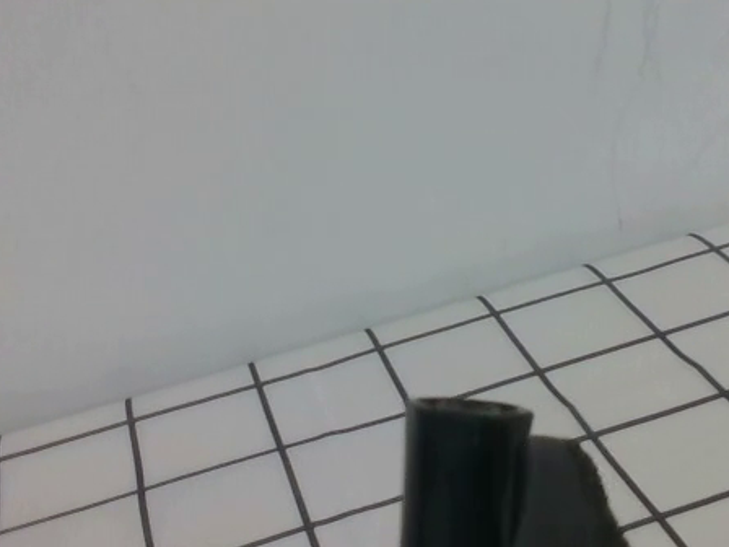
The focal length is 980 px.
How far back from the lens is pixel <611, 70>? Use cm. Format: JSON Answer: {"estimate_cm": 38.2}
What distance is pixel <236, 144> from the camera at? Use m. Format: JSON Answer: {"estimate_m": 0.354}
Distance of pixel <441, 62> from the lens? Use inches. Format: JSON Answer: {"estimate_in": 14.2}
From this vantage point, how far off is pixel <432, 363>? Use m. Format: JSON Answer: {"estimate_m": 0.383}
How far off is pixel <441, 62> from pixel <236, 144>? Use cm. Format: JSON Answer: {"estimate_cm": 8.0}
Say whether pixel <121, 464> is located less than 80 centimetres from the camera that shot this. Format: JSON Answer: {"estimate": true}
